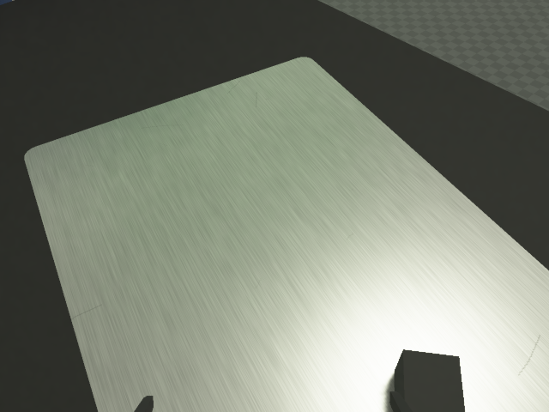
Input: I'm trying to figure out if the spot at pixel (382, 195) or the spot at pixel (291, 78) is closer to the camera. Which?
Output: the spot at pixel (382, 195)
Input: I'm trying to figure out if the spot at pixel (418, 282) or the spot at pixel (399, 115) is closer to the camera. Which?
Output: the spot at pixel (418, 282)
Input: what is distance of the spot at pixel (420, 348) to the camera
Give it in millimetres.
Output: approx. 269 millimeters
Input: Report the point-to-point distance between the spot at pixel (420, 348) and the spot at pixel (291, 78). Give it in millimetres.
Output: approx. 274 millimeters
